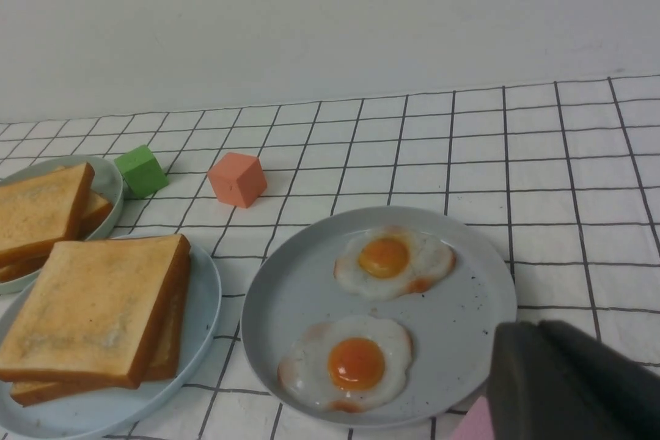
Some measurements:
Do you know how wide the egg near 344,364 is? About 8.5 centimetres.
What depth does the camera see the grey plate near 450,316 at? Approximately 37.3 centimetres.
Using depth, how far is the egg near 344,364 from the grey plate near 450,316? I get 7.9 centimetres.
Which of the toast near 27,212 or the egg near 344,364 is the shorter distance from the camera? The egg is closest.
